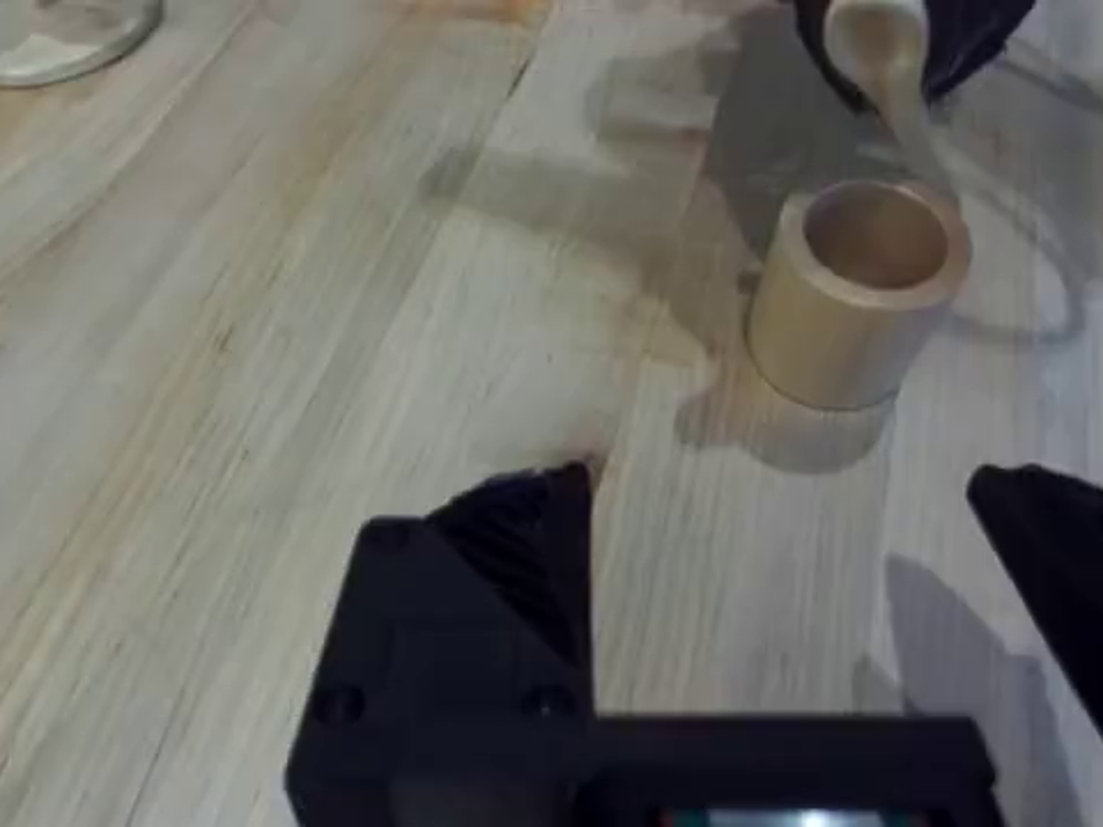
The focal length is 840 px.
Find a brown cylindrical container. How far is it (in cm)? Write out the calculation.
Location: (872, 244)
Opposite edges: (823, 407), (892, 183)
Size in the image = √((892 − 823)² + (407 − 183)²) = 234 px
Actual size ≈ 7.6 cm
Distance from the camera = focal length × actual size / size in the image = 840 × 7.6 / 234 = 27.3 cm
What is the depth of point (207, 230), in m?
0.331
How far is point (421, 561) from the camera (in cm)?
14.2
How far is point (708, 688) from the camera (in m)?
0.243
